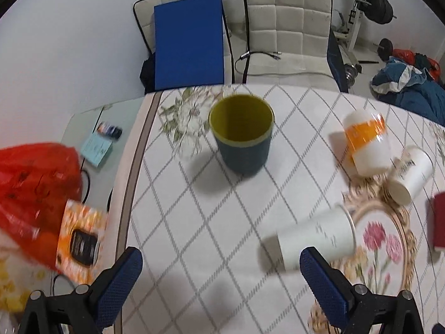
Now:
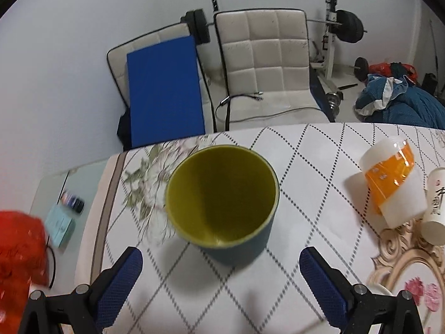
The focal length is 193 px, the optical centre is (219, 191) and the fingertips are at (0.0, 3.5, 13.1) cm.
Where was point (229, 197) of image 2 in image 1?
[243, 127]
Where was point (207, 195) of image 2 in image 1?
[229, 123]
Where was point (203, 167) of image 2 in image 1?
[226, 107]
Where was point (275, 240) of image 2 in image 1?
[272, 163]
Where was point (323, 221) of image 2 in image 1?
[308, 157]
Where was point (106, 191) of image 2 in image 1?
[143, 121]
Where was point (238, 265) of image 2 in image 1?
[244, 175]
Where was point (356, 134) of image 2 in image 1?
[349, 103]
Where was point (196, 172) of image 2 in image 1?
[221, 110]
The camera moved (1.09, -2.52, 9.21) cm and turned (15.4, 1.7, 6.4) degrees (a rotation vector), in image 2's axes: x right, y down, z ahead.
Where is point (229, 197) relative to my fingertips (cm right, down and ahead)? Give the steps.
Same point in image 1: (243, 127)
Lens distortion: too large to triangulate
Depth ≈ 17.5 cm
Right of the camera = (x − centre x) × depth / focal length = (229 − 219) × 17.5 / 193 = 0.9 cm
Down from the camera = (y − centre y) × depth / focal length = (197 − 191) × 17.5 / 193 = 0.5 cm
Offset = (right, down, depth) − fingertips = (0.9, 0.5, 17.5) − (0.0, 3.5, 13.1) = (0.9, -3.0, 4.4) cm
Between the fingers? no
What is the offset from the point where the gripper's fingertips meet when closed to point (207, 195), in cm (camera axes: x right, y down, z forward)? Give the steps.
Same point in image 1: (229, 123)
Lens distortion: too large to triangulate
Depth ≈ 16.4 cm
Right of the camera = (x − centre x) × depth / focal length = (207 − 219) × 16.4 / 193 = -1.0 cm
Down from the camera = (y − centre y) × depth / focal length = (195 − 191) × 16.4 / 193 = 0.3 cm
Offset = (right, down, depth) − fingertips = (-1.0, 0.3, 16.4) − (0.0, 3.5, 13.1) = (-1.0, -3.2, 3.3) cm
Between the fingers? no
